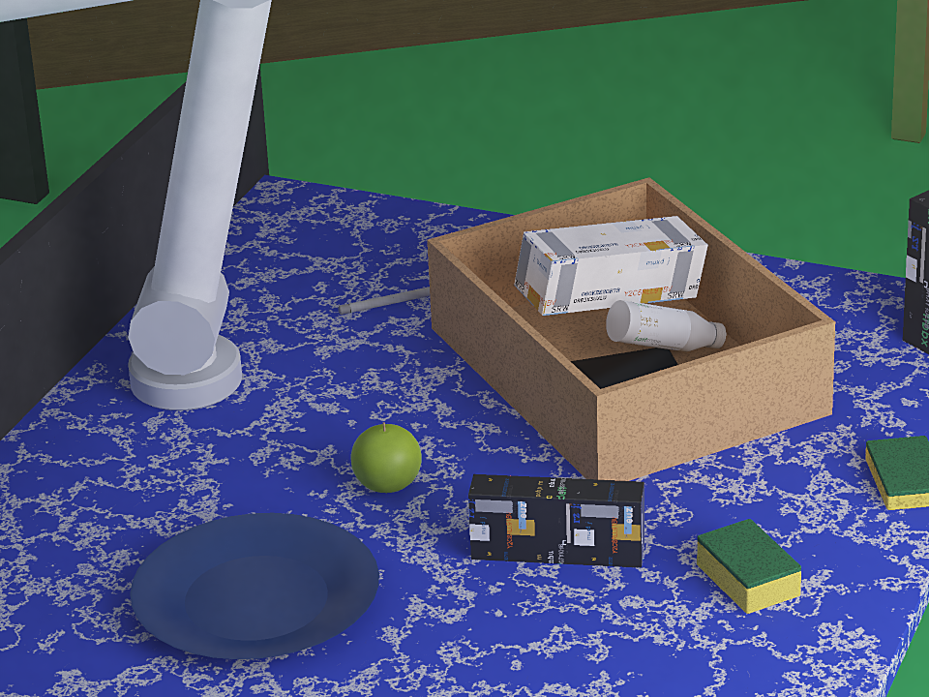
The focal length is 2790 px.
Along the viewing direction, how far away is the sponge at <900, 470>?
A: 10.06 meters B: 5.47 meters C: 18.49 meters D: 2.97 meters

D

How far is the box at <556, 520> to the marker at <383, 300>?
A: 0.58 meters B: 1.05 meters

A

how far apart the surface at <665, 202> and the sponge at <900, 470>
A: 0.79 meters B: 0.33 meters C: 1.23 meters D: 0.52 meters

D

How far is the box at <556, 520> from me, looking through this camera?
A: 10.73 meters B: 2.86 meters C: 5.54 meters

B

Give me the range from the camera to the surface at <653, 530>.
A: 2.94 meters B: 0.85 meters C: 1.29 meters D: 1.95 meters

A

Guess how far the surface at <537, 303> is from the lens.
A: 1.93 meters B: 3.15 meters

B

